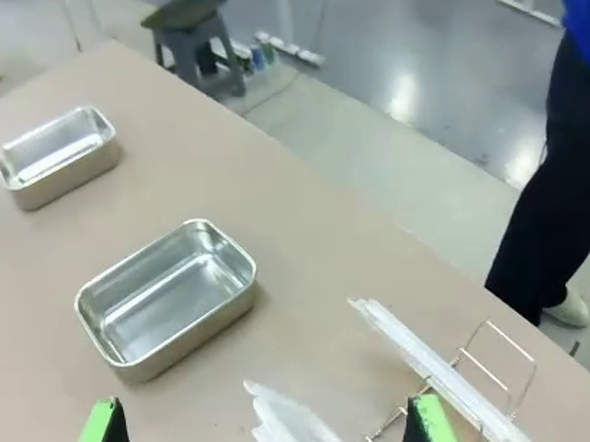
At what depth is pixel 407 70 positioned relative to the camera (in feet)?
8.307

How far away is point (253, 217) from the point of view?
2.205 ft

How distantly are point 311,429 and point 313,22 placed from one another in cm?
285.3

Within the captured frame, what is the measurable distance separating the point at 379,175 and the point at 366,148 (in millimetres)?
181

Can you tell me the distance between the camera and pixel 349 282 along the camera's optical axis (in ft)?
1.949

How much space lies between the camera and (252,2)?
3.099 m

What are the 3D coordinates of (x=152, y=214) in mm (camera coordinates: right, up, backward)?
(-191, 10, -688)

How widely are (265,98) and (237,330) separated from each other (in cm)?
206.8

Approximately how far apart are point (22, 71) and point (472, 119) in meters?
2.639

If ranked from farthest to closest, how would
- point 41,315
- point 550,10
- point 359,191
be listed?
point 550,10
point 359,191
point 41,315

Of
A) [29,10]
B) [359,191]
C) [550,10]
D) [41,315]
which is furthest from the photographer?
[29,10]

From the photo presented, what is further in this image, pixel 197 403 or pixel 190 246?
pixel 190 246

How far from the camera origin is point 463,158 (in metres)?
2.072

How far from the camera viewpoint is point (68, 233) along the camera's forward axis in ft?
2.226

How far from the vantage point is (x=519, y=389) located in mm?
485

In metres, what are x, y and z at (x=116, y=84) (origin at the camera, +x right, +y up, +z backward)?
(-0.332, 0.263, -0.931)

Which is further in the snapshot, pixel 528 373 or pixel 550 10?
pixel 550 10

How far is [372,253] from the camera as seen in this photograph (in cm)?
62.0

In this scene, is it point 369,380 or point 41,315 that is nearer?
point 369,380

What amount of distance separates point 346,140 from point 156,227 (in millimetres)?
1635

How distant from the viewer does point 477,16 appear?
9.505ft

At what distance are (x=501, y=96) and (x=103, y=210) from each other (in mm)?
2146

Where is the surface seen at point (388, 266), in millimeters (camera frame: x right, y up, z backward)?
(109, -52, -605)
